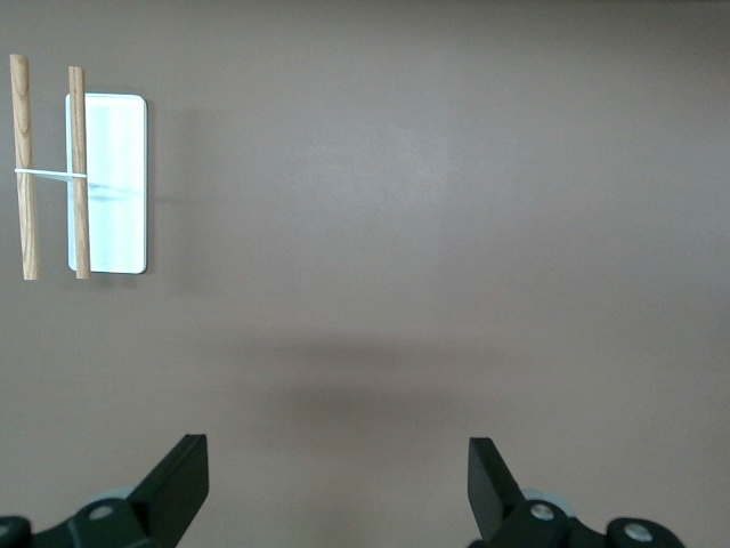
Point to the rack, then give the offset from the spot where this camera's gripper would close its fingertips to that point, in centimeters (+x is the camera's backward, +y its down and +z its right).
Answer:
(82, 171), offset (-34.7, -18.7, -32.3)

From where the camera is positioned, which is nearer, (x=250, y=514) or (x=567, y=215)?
(x=567, y=215)

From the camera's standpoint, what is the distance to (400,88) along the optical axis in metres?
0.578

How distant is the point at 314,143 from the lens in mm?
589

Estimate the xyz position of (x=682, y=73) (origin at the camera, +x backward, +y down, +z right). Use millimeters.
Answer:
(-566, -265, 405)

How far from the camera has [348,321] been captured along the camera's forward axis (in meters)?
0.614

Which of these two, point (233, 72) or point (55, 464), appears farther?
point (55, 464)

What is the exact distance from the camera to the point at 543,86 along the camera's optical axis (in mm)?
573

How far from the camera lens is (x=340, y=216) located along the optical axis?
599 mm

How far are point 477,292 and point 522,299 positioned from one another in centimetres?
6.3

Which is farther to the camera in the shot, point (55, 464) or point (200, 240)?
point (55, 464)

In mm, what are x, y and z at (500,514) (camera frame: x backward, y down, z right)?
(-114, 61, 34)

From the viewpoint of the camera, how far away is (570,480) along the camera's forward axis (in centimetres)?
62.8

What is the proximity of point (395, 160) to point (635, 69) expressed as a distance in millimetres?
332

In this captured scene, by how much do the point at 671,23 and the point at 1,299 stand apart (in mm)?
978

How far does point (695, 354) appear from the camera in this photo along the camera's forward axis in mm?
604

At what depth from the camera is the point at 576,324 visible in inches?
23.82

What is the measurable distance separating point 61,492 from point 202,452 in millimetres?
700
